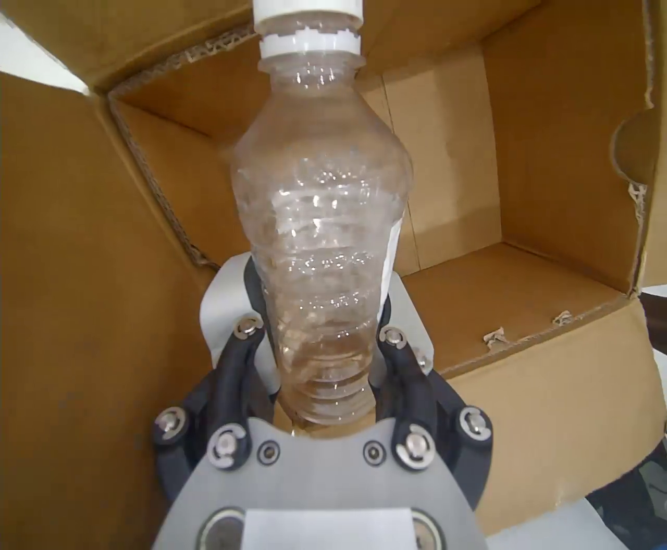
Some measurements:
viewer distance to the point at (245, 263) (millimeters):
114
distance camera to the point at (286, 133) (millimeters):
73
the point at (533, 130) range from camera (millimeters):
234
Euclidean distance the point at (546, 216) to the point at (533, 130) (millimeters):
89
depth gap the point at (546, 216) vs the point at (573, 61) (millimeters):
78
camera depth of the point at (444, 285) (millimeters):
275
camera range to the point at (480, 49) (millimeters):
240
